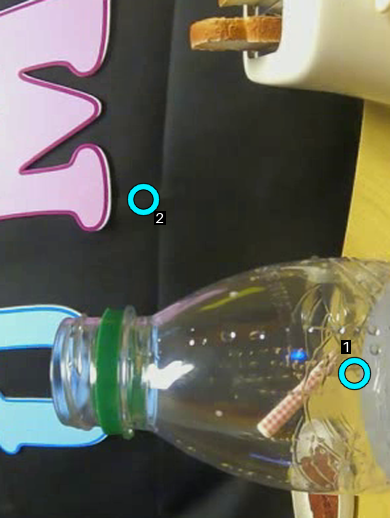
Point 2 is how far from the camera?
I'd estimate 538 mm.
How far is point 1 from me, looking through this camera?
Roughly 86 mm.
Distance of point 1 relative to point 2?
That's roughly 477 mm.
